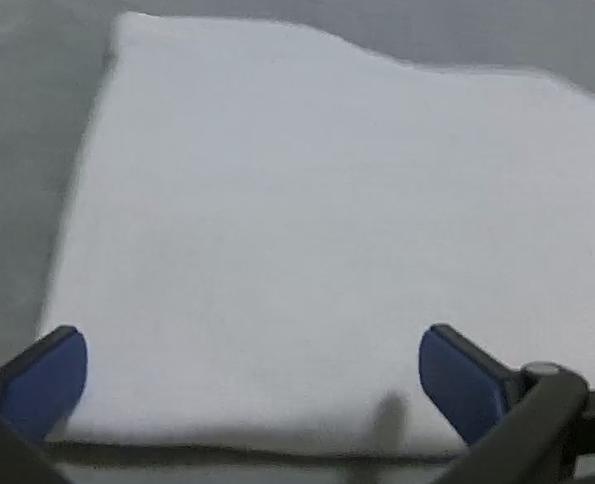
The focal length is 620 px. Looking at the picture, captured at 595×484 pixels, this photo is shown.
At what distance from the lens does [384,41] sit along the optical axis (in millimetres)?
386

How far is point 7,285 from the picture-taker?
0.587 ft

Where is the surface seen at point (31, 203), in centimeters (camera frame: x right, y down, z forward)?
(-9.4, -1.3, 20.5)

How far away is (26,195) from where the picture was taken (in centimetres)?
20.7

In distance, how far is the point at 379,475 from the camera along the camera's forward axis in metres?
0.167

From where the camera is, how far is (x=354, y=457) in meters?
0.170

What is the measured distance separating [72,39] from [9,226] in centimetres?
13.9

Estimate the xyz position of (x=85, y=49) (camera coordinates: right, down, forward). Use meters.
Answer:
(-0.106, -0.096, 0.286)

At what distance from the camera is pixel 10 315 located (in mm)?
171

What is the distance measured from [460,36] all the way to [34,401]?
411 millimetres

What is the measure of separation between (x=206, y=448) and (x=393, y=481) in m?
0.053

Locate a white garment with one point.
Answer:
(362, 217)

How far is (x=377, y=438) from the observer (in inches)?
6.51

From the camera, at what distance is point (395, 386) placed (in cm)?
16.7
